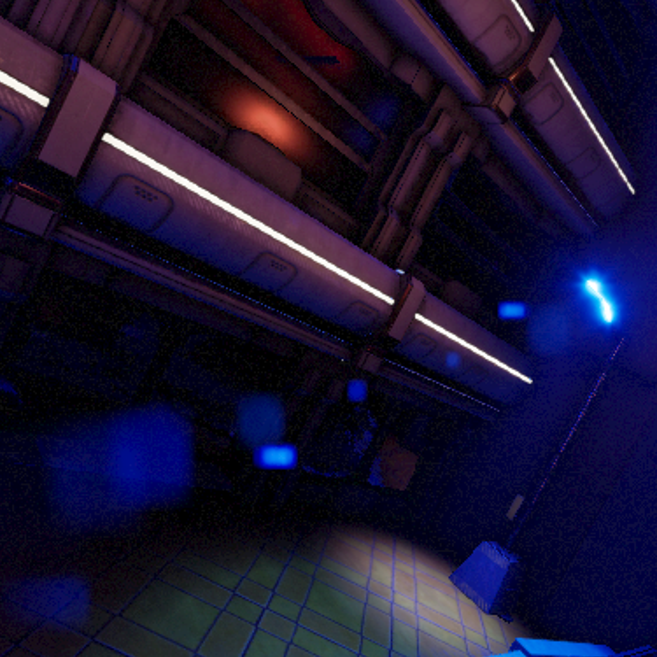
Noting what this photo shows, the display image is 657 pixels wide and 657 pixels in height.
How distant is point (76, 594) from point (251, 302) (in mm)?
4029

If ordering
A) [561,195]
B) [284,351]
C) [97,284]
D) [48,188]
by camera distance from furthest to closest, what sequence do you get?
[561,195], [284,351], [97,284], [48,188]

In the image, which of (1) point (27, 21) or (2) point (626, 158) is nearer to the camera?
(1) point (27, 21)

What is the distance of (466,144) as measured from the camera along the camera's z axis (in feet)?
31.4

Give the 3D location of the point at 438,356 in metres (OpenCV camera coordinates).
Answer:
(2.06, 0.53, 10.03)

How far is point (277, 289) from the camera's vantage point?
8.01 metres

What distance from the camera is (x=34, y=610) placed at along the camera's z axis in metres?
5.50

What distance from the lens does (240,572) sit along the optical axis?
299 inches

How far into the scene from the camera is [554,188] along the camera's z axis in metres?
10.7

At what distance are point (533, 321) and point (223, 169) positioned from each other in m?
8.17

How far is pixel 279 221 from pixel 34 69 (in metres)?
2.84

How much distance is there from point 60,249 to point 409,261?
5.20 meters

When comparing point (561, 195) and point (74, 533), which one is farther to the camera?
point (561, 195)

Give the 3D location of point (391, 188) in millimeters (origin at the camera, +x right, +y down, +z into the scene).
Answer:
(1108, -2276, 9402)

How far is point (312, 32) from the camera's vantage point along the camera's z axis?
8.27 meters

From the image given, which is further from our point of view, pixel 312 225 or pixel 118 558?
pixel 312 225

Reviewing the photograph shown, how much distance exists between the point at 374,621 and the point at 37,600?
14.2 ft

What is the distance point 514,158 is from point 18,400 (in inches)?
348

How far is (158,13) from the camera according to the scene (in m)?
6.96

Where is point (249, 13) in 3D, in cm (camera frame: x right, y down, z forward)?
(-91, -396, 770)

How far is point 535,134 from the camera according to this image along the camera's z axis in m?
10.0

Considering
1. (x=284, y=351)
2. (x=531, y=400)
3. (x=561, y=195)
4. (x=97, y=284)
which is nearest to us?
(x=97, y=284)

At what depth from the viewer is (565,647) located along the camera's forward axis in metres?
7.49
